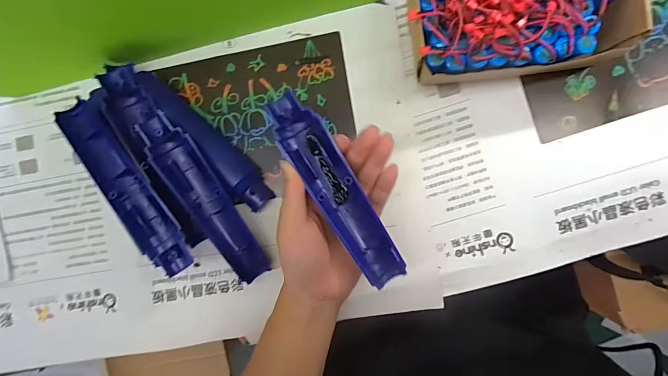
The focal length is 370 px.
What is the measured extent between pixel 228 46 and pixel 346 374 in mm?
361

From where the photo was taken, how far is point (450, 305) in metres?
0.43

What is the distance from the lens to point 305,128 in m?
0.30

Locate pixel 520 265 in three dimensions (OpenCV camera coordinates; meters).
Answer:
(0.168, 0.070, 0.331)

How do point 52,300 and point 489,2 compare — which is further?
point 52,300

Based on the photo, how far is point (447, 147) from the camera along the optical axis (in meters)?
0.34

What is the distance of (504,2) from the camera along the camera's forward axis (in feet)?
0.89

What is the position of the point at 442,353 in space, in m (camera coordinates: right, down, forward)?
(0.123, 0.188, 0.419)

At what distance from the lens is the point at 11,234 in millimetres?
366

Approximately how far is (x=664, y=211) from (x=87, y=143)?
19.79 inches

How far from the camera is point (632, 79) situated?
0.33m

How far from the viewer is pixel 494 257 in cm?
33.5

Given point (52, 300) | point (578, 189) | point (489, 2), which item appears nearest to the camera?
point (489, 2)

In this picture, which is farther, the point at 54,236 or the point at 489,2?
the point at 54,236

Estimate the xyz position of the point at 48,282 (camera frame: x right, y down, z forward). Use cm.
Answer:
(-28.3, 9.4, 36.5)

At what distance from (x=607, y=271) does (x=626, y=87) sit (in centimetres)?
51.2

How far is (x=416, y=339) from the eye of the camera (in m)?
0.42

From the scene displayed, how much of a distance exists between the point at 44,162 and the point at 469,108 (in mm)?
417

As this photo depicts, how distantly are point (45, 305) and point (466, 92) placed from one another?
45.5cm

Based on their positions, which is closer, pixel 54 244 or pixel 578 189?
pixel 578 189

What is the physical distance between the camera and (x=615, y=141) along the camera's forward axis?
1.077 feet

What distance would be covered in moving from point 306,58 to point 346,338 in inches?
11.67

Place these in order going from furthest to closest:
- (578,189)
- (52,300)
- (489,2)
(52,300)
(578,189)
(489,2)
